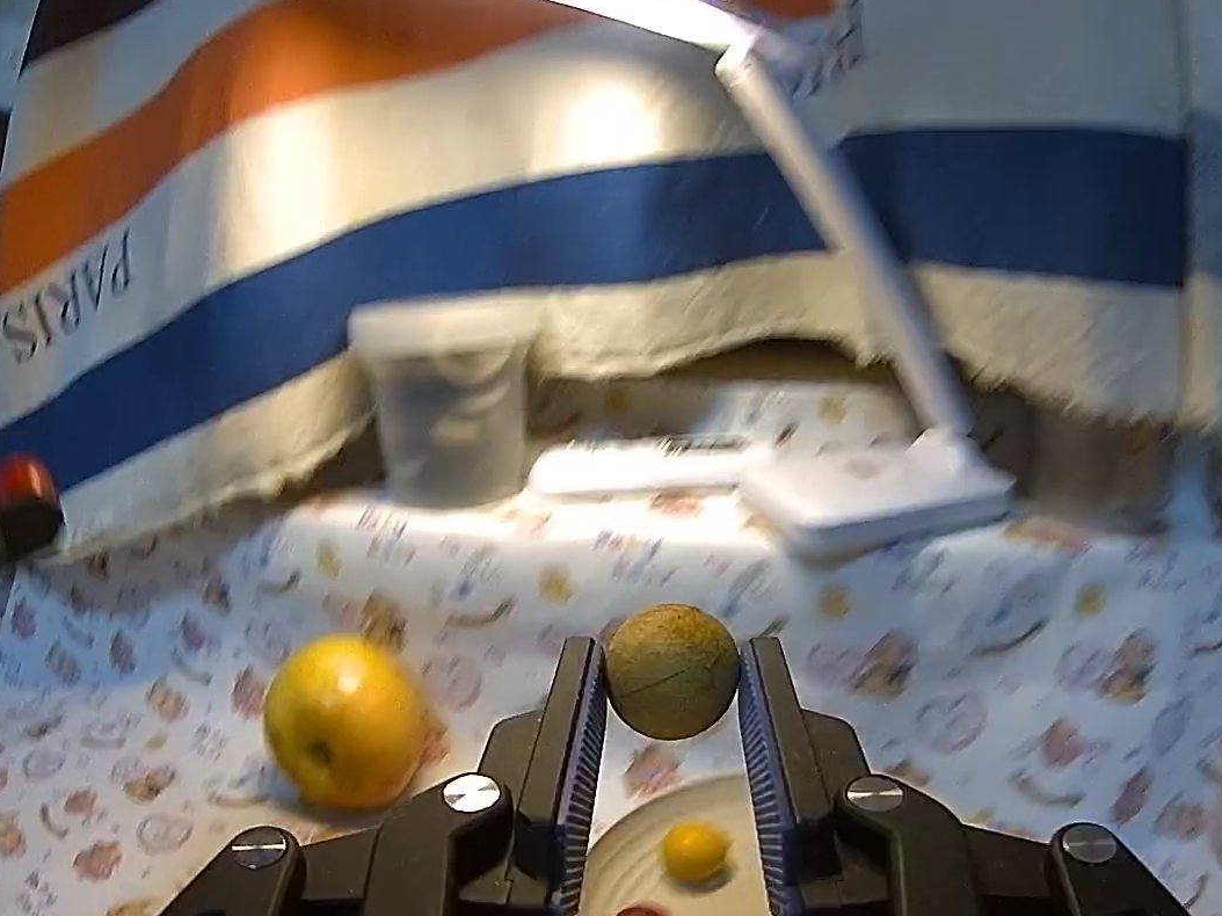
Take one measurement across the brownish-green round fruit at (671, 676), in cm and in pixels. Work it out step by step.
Physical size ≈ 2.3 cm
Edges: (671, 604), (671, 739)
Apparent size = 739 − 604 = 135 px
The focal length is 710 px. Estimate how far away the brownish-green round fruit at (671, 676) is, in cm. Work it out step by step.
Distance from the camera = focal length × physical size / apparent size = 710 × 2.3 / 135 = 12.1 cm
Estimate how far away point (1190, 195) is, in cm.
20.4
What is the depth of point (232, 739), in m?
0.364
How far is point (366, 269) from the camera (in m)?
0.364
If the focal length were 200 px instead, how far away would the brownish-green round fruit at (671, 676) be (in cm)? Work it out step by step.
Distance from the camera = focal length × physical size / apparent size = 200 × 2.3 / 135 = 3.4 cm
